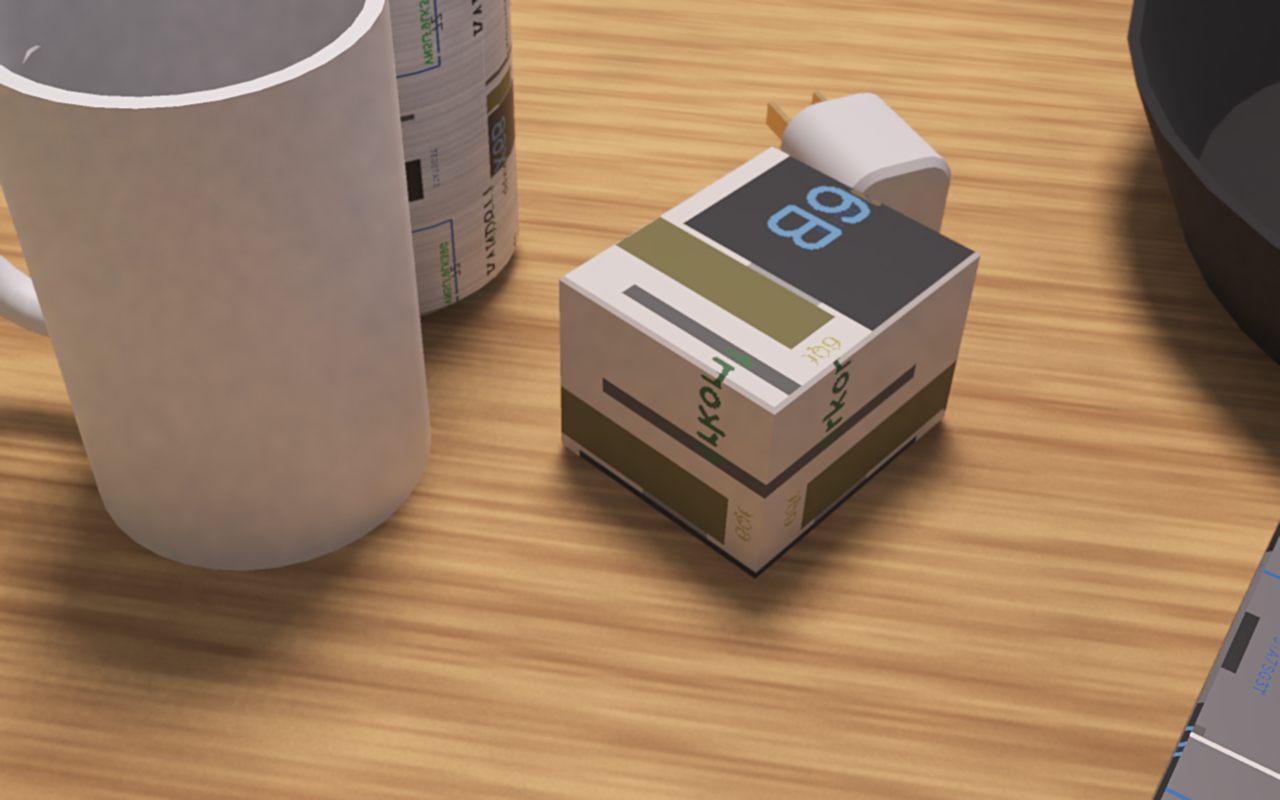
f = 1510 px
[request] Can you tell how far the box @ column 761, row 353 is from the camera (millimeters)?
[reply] 274 mm.
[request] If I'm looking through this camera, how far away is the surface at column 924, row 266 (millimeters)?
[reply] 294 mm.
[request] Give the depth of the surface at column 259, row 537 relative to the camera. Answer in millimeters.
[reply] 287 mm.
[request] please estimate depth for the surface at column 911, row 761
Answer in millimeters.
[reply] 265 mm.
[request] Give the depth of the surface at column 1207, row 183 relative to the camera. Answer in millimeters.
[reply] 318 mm.
